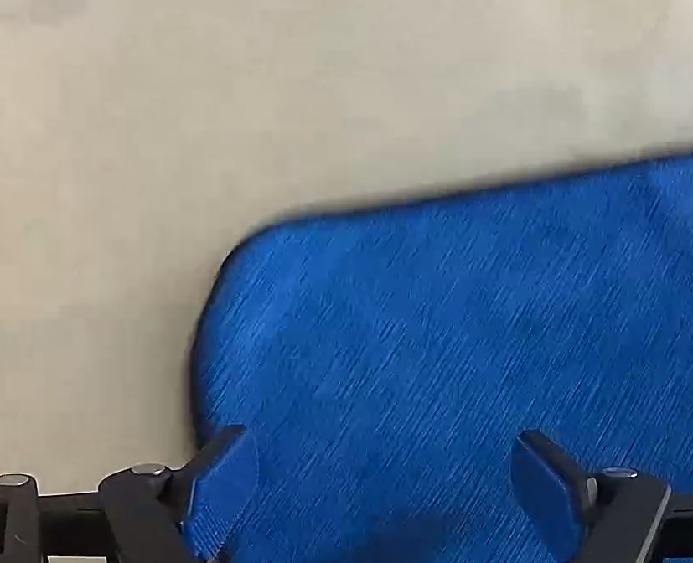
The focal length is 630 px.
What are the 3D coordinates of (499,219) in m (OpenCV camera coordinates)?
(0.052, -0.021, 0.210)

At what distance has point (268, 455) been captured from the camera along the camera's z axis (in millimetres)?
161

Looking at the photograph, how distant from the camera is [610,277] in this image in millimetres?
194

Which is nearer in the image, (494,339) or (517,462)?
(517,462)

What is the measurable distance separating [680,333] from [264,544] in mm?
142

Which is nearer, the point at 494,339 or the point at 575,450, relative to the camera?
the point at 575,450

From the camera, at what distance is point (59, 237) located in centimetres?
21.4

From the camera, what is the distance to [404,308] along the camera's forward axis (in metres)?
0.189

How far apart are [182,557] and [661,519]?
0.232 ft

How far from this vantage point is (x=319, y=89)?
0.262 meters

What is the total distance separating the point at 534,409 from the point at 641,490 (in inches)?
2.99

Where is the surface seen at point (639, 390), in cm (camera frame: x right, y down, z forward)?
(8.6, 3.2, 16.9)

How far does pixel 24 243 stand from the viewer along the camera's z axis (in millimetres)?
213

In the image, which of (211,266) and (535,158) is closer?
(211,266)

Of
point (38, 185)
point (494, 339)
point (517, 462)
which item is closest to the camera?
point (517, 462)

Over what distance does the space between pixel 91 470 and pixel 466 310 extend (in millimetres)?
120

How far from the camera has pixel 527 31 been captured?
29.2 centimetres

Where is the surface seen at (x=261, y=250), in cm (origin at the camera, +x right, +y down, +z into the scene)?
(-2.8, -1.0, 20.0)

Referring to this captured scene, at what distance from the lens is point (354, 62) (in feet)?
0.900

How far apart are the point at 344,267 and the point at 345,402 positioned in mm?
47

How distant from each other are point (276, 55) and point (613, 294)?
0.186 metres

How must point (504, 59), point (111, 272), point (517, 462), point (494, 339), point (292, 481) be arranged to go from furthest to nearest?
point (504, 59) → point (111, 272) → point (494, 339) → point (292, 481) → point (517, 462)

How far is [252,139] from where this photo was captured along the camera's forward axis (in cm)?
24.2
